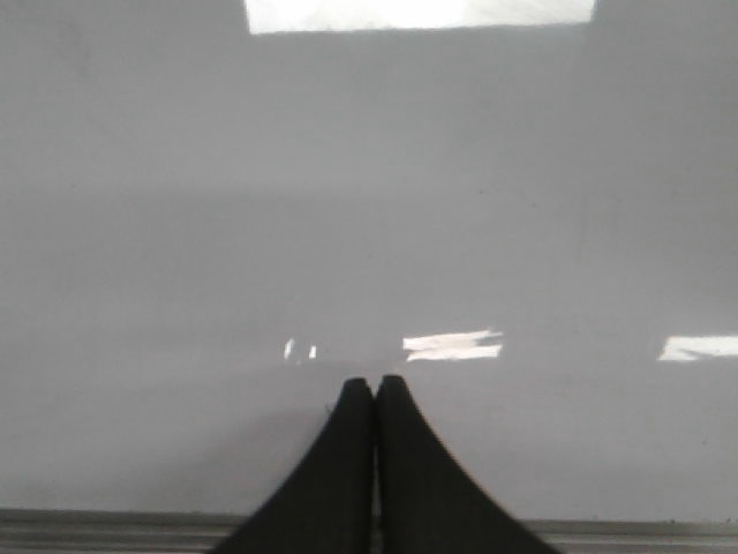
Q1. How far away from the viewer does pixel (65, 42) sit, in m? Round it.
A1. Approximately 0.15 m.

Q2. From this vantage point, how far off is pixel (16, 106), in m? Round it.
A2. Somewhere near 0.15 m.

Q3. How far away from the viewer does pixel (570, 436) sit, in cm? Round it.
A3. It's 15 cm away.

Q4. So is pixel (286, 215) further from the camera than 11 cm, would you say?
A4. yes

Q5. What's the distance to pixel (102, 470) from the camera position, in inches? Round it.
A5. It's roughly 6 in from the lens.

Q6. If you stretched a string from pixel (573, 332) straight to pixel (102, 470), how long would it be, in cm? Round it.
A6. Roughly 12 cm in a straight line.

